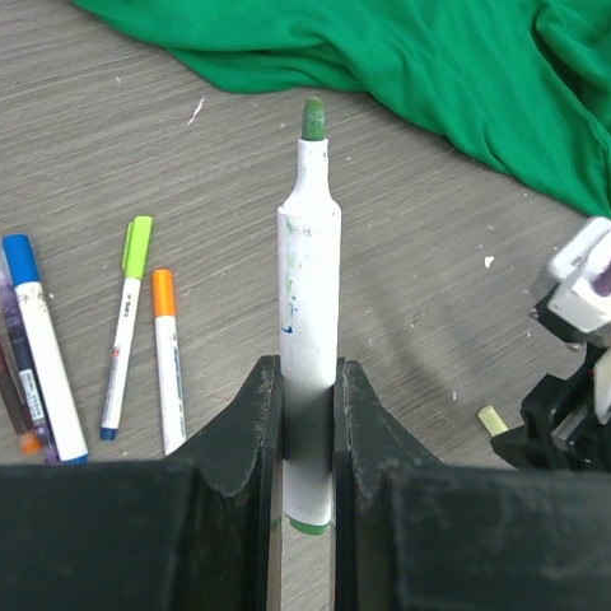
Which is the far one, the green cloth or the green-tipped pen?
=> The green cloth.
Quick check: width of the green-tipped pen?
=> 0.012 meters.
